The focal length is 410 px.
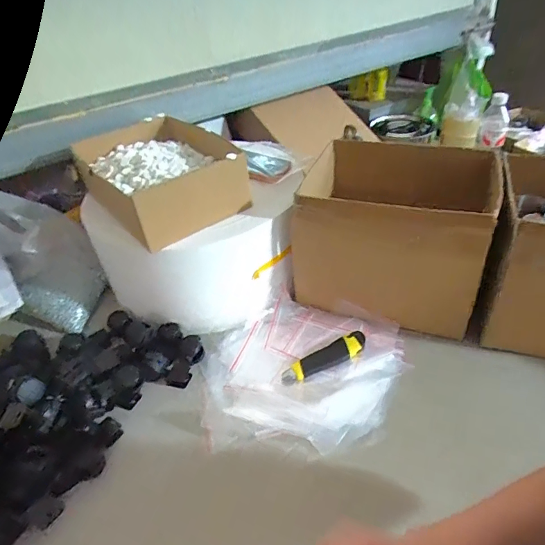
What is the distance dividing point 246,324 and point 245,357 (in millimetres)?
77

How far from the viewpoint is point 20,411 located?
0.555m

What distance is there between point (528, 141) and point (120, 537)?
1201mm

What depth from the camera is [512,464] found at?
532mm

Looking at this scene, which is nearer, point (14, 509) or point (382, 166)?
point (14, 509)

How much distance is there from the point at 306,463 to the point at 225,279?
1.088ft

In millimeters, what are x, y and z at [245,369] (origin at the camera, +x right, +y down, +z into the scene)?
(-45, 164, 683)

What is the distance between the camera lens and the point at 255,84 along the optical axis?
994 millimetres

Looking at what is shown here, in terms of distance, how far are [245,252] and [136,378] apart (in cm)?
27.7

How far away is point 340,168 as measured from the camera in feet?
2.838

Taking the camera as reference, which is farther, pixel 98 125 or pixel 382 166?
pixel 98 125

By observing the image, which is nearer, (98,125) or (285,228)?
(285,228)

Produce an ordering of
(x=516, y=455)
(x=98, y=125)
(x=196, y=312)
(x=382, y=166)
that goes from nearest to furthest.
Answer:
(x=516, y=455) → (x=196, y=312) → (x=382, y=166) → (x=98, y=125)

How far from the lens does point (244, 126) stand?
108.8 centimetres

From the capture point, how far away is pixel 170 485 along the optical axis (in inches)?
23.91

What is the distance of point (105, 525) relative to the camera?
550 mm

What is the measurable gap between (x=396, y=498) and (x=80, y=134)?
3.062ft

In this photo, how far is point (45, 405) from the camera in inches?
22.84

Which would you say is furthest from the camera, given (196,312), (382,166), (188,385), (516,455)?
(382,166)

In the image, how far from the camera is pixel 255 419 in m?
0.607

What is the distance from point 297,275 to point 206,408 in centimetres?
28.5

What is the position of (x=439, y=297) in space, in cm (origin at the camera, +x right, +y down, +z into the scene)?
(28.5, 4.3, 69.4)

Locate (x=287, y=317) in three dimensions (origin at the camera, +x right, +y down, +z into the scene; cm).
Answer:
(2.8, 8.4, 76.0)
